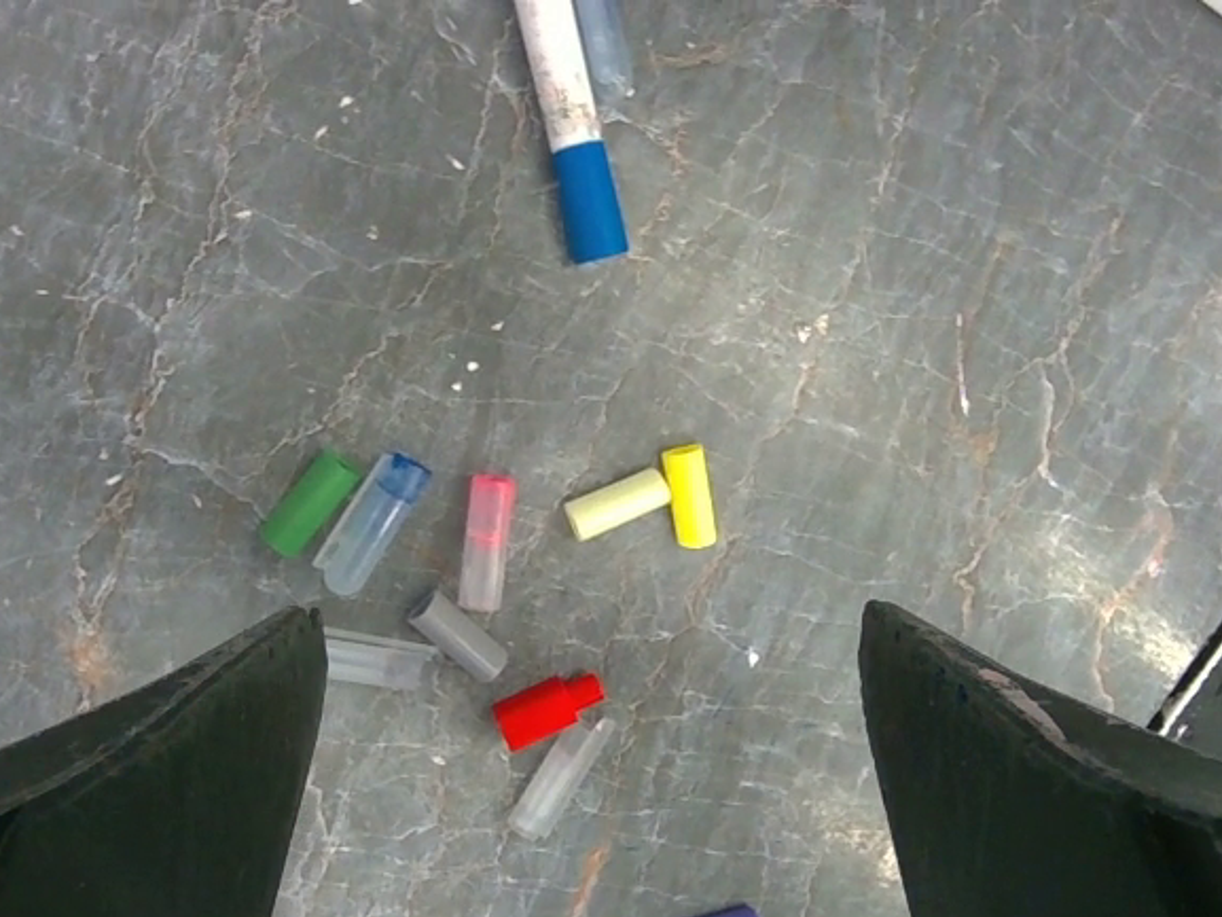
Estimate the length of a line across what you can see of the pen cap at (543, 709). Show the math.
Actual size ~ 3.4 cm
Opposite edges: (498, 731), (600, 684)
Size in the image = sqrt((600 - 498)**2 + (731 - 684)**2) = 112 px
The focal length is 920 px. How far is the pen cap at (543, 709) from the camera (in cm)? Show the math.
Depth = focal length * actual size / size in the image = 920 * 3.4 / 112 = 27.9 cm
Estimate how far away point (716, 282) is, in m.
0.277
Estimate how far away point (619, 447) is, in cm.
28.0
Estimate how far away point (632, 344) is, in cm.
27.5
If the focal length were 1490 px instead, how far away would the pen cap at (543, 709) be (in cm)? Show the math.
Depth = focal length * actual size / size in the image = 1490 * 3.4 / 112 = 45.2 cm
